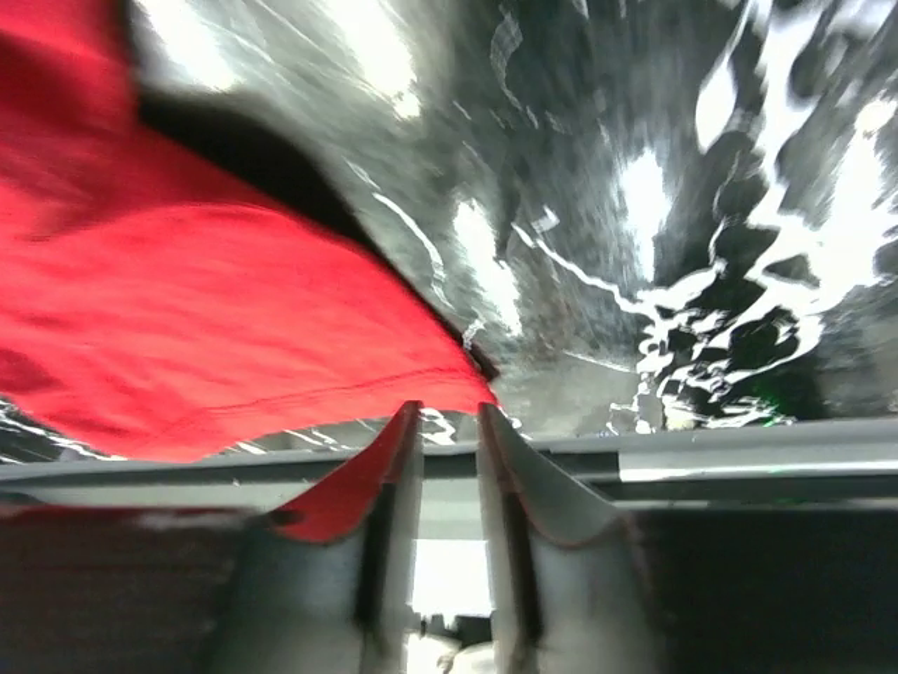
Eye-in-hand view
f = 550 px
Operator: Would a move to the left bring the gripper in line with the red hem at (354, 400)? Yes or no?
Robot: yes
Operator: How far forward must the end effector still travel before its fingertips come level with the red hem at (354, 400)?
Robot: I'd say 37 mm.
